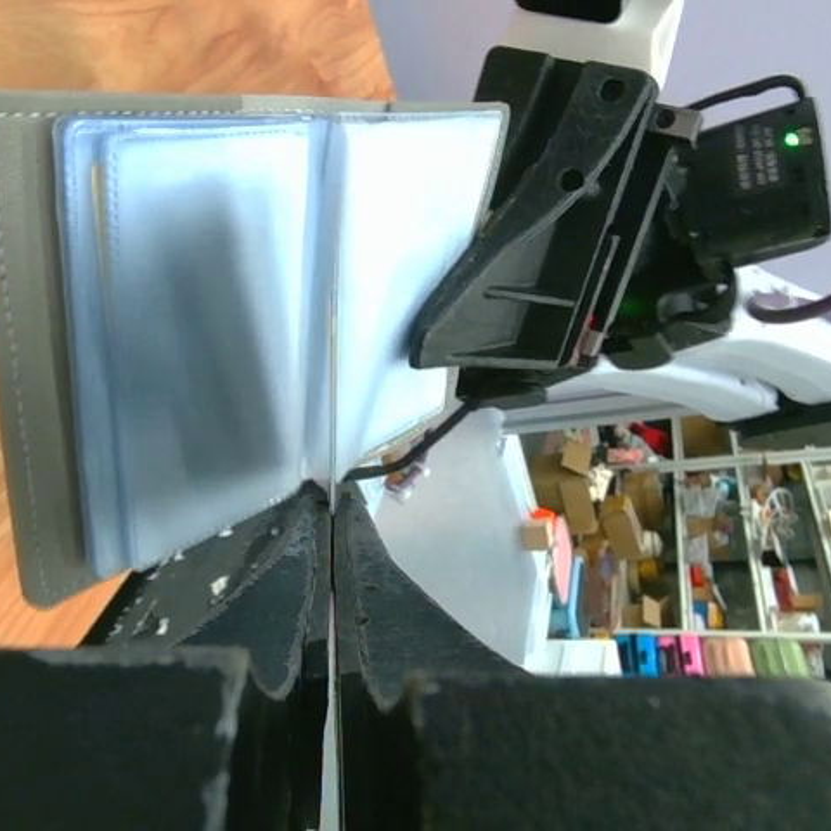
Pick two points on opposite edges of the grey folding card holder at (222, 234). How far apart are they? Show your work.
True size ≈ 9.6 cm
Opposite edges: (233, 97), (233, 521)
Size in pixels = 521 - 97 = 424 px
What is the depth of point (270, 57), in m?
0.460
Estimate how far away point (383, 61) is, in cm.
64.4
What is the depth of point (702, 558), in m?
4.536
